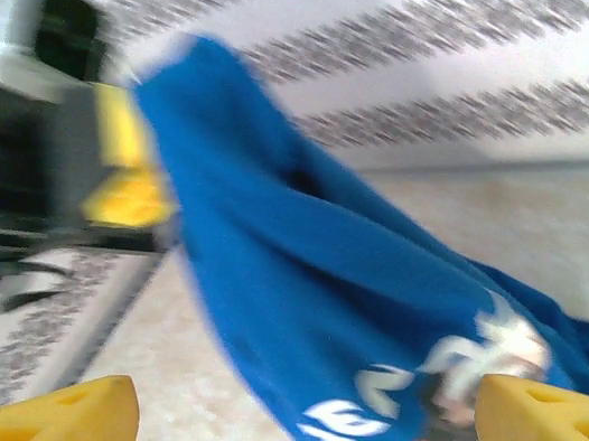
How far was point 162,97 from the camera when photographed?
15.4 cm

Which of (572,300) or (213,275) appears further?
(572,300)

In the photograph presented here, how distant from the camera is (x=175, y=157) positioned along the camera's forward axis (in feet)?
0.51

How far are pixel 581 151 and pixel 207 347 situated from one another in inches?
22.04

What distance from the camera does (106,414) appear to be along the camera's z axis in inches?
3.14

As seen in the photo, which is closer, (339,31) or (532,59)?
(532,59)

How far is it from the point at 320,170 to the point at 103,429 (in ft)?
0.42

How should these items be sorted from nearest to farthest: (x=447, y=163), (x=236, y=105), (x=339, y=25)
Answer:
(x=236, y=105) < (x=339, y=25) < (x=447, y=163)

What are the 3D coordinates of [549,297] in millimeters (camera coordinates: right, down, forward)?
(250, 75, 422)

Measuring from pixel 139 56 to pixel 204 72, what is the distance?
710mm

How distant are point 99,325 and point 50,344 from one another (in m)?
0.08

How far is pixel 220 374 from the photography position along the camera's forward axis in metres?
0.58

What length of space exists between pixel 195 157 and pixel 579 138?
1.789 ft

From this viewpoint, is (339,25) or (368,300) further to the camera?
(339,25)

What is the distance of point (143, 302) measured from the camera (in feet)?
2.52

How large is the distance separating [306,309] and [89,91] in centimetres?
12.0

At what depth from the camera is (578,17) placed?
43.8cm

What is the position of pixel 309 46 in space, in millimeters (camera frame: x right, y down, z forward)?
(21, -240, 612)

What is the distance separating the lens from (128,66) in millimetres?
818

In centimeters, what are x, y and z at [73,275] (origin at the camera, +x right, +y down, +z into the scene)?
(-38.7, 9.7, 77.3)

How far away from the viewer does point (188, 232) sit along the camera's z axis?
171mm

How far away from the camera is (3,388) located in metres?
0.69

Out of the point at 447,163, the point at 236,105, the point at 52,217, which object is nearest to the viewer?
the point at 236,105
